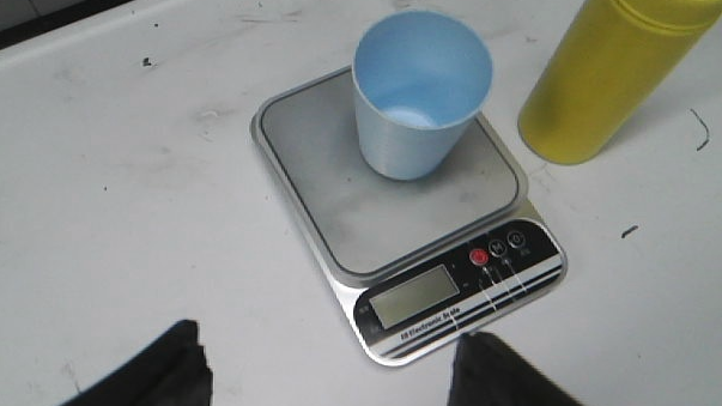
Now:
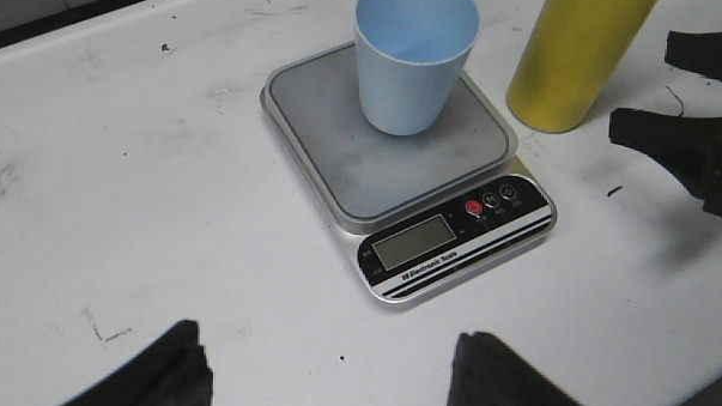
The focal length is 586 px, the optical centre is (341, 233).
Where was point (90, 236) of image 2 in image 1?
[69, 284]
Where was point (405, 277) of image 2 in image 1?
[404, 336]
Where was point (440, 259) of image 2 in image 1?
[441, 316]
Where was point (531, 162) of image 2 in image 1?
[541, 199]
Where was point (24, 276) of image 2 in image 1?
[0, 329]
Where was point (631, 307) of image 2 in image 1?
[641, 364]
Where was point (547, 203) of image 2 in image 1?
[558, 251]
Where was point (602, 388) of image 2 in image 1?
out of view
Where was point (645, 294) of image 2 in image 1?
[657, 349]
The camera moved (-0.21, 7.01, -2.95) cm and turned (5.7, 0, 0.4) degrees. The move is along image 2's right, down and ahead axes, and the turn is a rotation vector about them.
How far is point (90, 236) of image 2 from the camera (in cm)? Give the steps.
Same point in image 1: (69, 284)
Lens distortion: small
With the camera's turn undone = (69, 284) rotated by (-5.7, 0, -0.4) degrees = (66, 345)
Shift in y = 345 - 236 = 109 px
Pixels from centre = 345 - 233 = 112 px
Depth = (focal length * move down - pixels from centre * move ahead) / shift = (586 * 7.01 - 112 * (-2.95)) / 109 = (4107.86 - (-330.4)) / 109 = 4438.26 / 109 = 40.7 cm
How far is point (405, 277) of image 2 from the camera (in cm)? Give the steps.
Same point in image 1: (404, 336)
Lens distortion: small
With the camera's turn undone = (404, 336) rotated by (-5.7, 0, -0.4) degrees = (406, 397)
Shift in y = 397 - 277 = 120 px
Pixels from centre = 397 - 233 = 164 px
Depth = (focal length * move down - pixels from centre * move ahead) / shift = (586 * 7.01 - 164 * (-2.95)) / 120 = (4107.86 - (-483.8)) / 120 = 4591.66 / 120 = 38.3 cm
